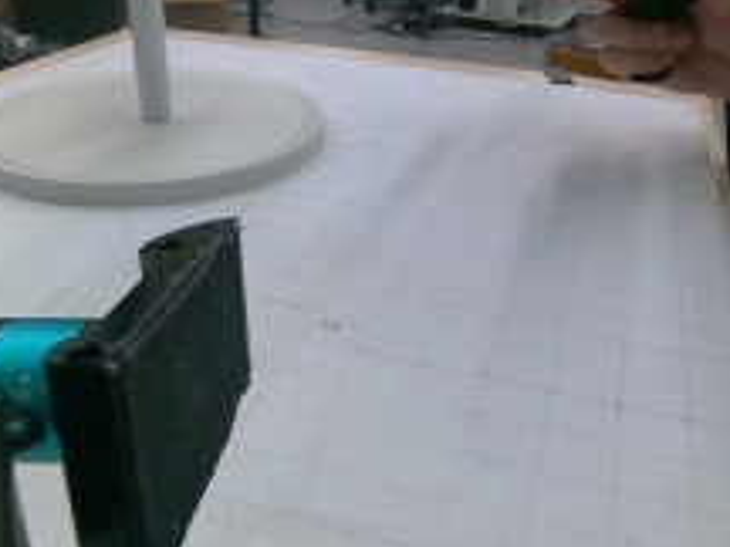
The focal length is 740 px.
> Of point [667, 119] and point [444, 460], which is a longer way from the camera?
point [667, 119]
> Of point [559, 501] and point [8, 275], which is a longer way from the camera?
point [8, 275]
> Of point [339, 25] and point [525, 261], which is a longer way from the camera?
point [339, 25]
